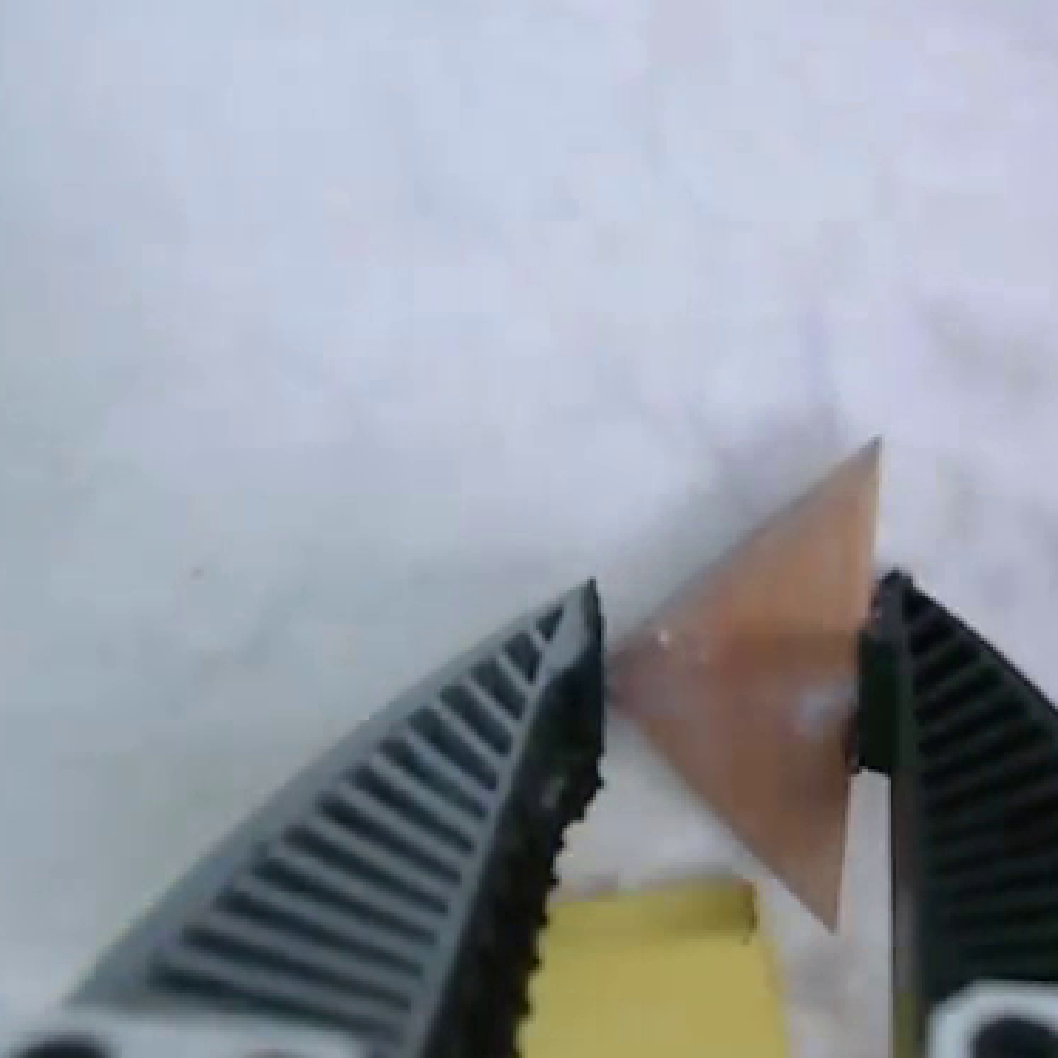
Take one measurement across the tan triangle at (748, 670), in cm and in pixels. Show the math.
Physical size ≈ 2.2 cm
Opposite edges: (615, 656), (854, 682)
Size in the image = √((854 − 615)² + (682 − 656)²) = 240 px
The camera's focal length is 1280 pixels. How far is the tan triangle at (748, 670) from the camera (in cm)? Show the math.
Distance = focal length × physical size / size in the image = 1280 × 2.2 / 240 = 11.7 cm
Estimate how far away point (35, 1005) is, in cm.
14.2
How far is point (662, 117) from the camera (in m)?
0.12
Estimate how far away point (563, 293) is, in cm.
11.9
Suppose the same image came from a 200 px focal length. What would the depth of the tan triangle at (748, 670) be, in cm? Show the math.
Distance = focal length × physical size / size in the image = 200 × 2.2 / 240 = 1.8 cm
